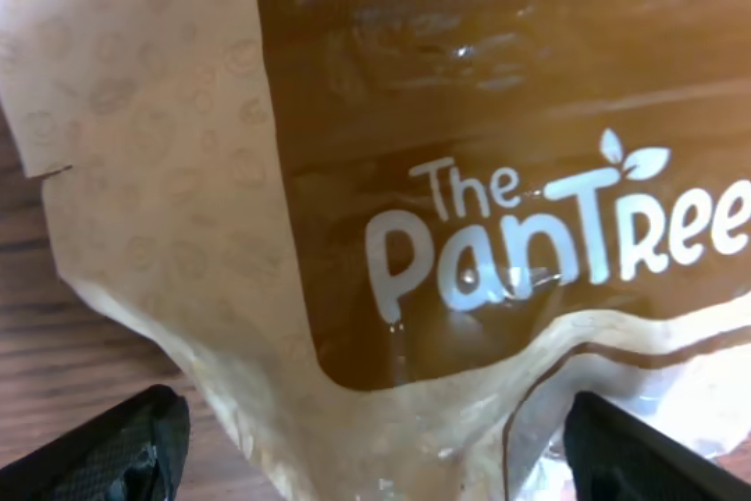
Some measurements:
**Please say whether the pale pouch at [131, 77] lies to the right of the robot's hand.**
Nope

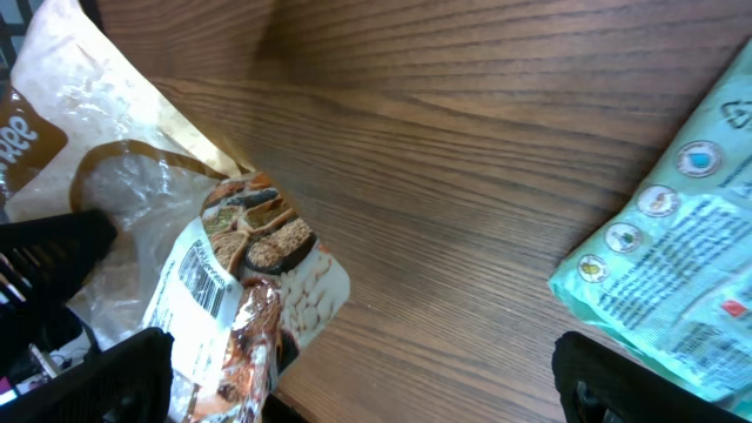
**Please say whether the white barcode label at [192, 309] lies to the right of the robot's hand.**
Nope

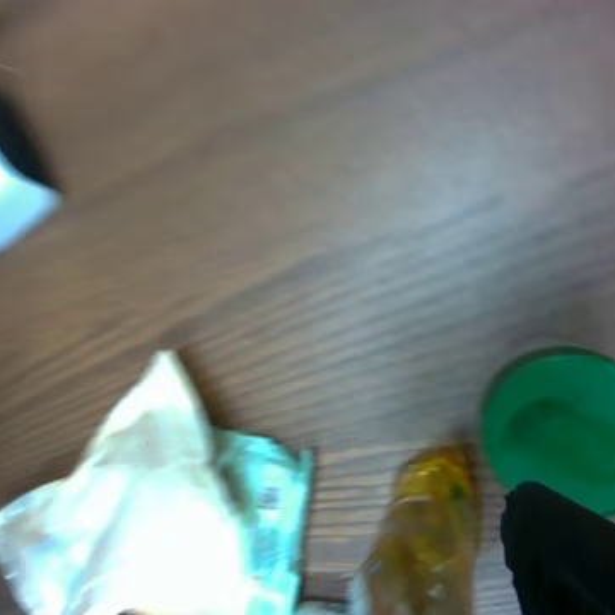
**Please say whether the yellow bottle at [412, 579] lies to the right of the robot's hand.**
Yep

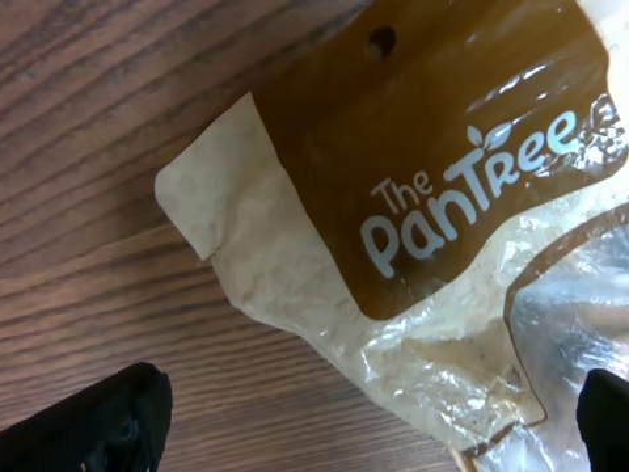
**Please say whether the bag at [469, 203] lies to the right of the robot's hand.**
Yep

